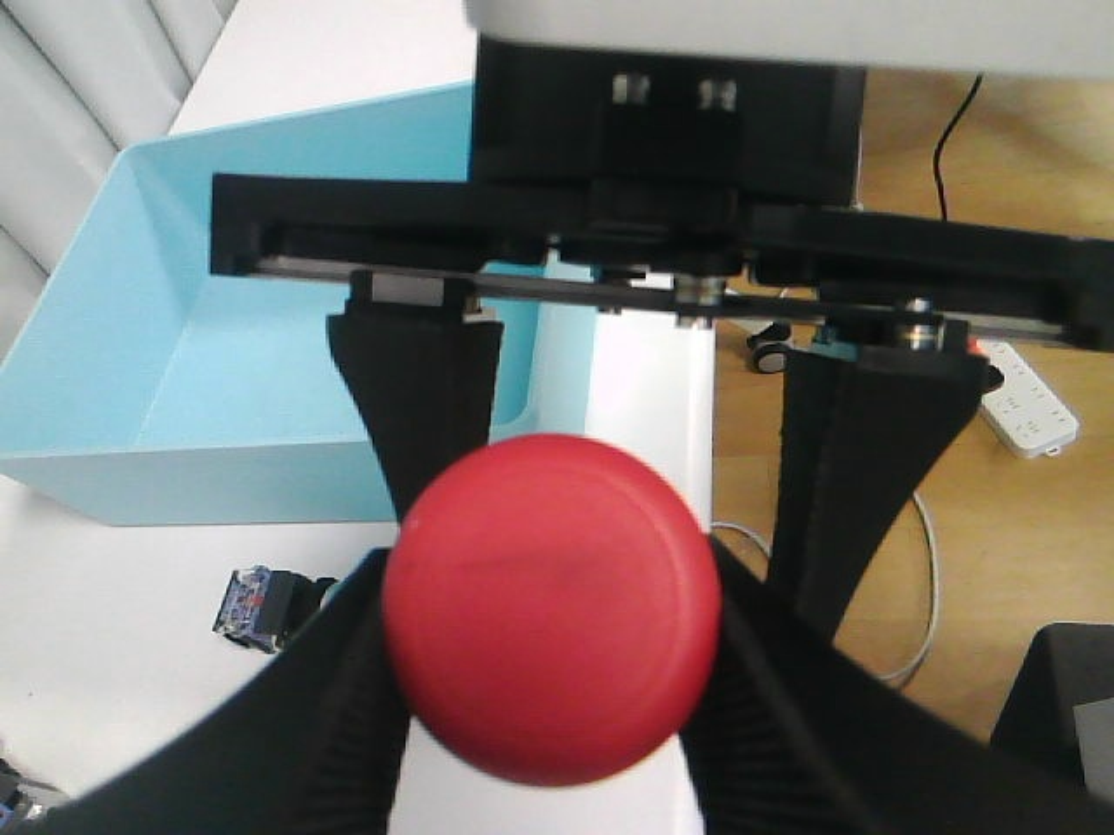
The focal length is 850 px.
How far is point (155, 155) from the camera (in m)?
0.560
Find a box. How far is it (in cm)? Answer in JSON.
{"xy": [171, 392], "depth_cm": 55.9}
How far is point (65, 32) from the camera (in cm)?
64.0
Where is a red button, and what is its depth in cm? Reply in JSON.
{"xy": [550, 587], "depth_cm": 9.2}
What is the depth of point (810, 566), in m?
0.147
